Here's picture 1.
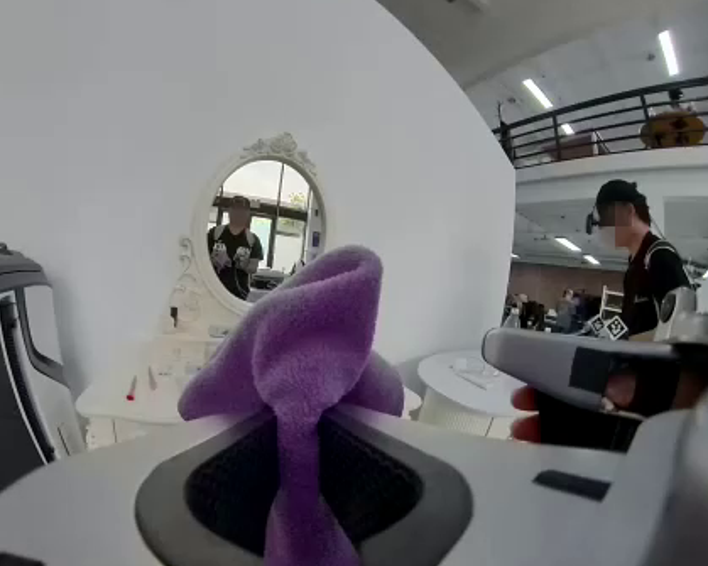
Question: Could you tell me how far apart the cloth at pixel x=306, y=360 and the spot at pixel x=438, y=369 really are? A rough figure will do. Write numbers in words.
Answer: Forty-six inches.

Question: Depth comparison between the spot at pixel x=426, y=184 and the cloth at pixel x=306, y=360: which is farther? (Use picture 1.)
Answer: The spot at pixel x=426, y=184.

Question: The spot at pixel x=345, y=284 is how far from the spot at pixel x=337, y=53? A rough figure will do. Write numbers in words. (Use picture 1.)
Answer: Fifty-two inches.

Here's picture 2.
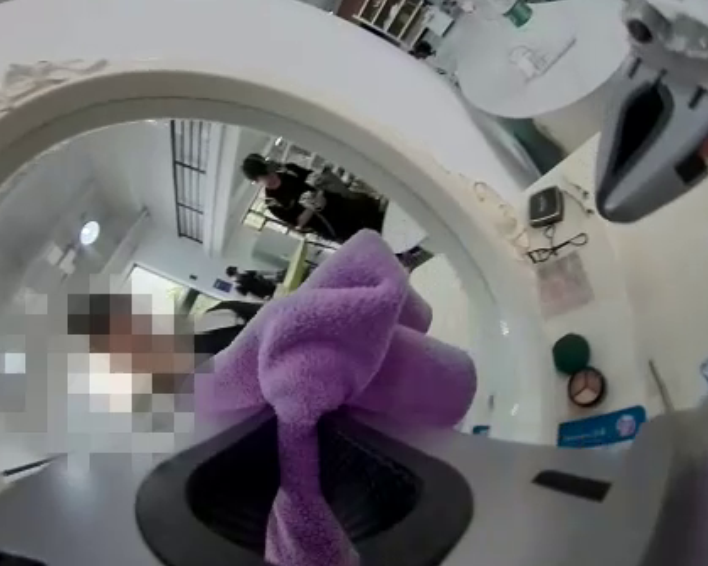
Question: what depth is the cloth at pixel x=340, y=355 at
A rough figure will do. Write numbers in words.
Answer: Four inches.

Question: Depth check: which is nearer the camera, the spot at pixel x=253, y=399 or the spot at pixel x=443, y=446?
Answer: The spot at pixel x=443, y=446.

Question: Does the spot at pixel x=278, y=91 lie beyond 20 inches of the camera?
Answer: No.

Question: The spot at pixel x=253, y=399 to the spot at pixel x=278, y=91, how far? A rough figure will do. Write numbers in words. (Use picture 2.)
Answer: Twelve inches.

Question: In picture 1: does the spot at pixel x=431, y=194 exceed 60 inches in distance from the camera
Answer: No.

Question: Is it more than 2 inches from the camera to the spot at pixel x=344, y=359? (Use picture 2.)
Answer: Yes.

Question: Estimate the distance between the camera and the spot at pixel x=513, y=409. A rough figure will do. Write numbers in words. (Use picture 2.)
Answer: Ten inches.

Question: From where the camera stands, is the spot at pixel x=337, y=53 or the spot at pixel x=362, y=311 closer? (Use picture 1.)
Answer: The spot at pixel x=362, y=311.

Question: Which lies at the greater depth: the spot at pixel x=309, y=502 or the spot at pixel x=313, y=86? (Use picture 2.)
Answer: The spot at pixel x=313, y=86.

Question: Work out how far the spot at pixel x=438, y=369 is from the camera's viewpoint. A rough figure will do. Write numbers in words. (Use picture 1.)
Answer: Forty-four inches.

